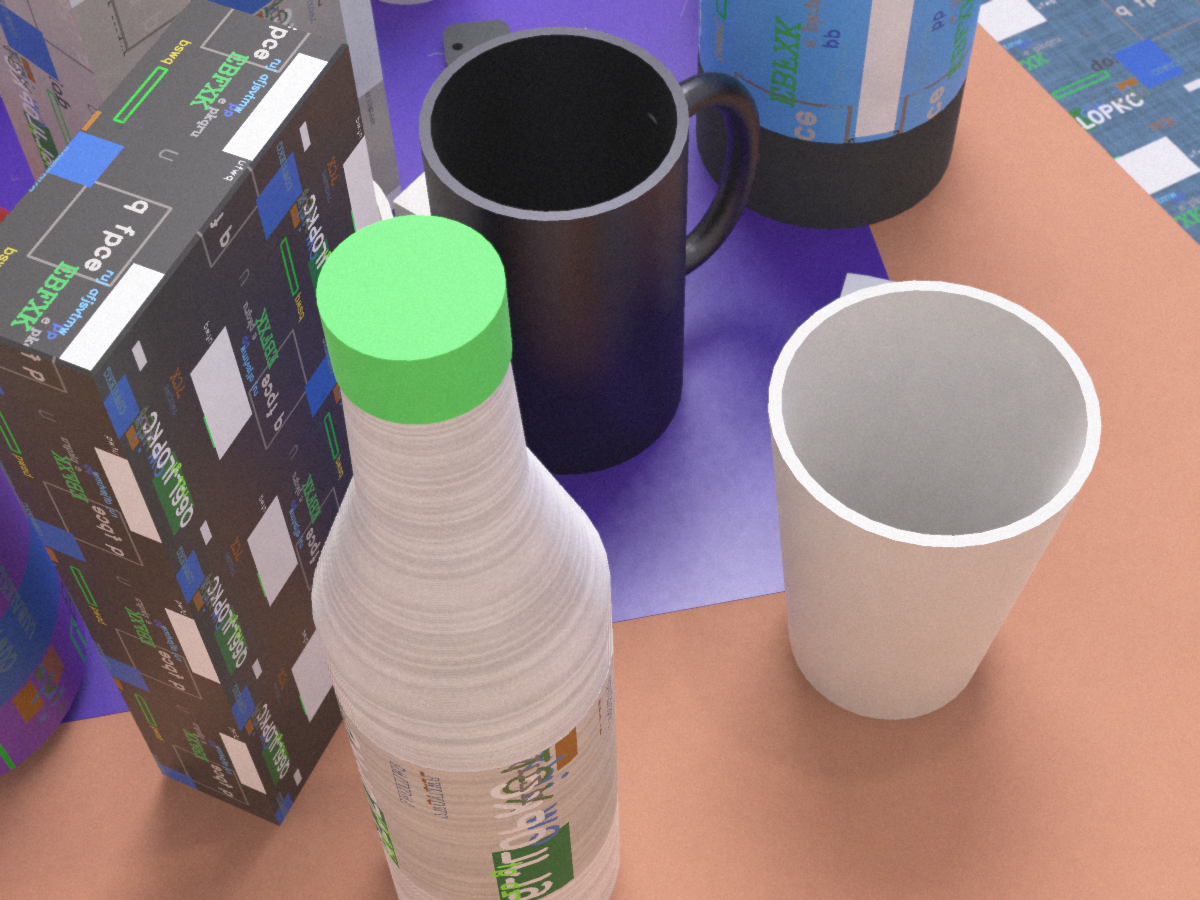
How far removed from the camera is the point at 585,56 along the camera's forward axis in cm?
49.6

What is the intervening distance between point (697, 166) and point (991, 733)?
8.84 inches

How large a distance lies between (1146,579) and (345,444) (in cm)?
23.7

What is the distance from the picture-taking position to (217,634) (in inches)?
15.94

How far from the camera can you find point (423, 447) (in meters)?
0.299

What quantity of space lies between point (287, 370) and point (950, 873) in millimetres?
218

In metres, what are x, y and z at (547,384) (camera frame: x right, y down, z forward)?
(-0.015, -0.018, 0.509)

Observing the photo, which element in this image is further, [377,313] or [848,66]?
[848,66]

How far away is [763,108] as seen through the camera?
56.5 centimetres

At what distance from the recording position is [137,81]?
362 mm

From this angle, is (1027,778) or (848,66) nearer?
(1027,778)

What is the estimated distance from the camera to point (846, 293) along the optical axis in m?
0.571

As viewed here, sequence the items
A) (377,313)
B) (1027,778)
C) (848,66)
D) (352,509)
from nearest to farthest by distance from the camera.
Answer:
(377,313) → (352,509) → (1027,778) → (848,66)

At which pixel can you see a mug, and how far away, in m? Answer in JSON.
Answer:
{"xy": [599, 260], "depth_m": 0.468}

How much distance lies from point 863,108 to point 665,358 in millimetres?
104

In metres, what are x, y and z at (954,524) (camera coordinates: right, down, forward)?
(0.098, 0.021, 0.501)

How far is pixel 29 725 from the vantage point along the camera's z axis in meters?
0.482

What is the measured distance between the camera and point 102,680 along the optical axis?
50.9 centimetres

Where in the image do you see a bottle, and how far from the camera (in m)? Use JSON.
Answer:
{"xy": [461, 587], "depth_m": 0.328}
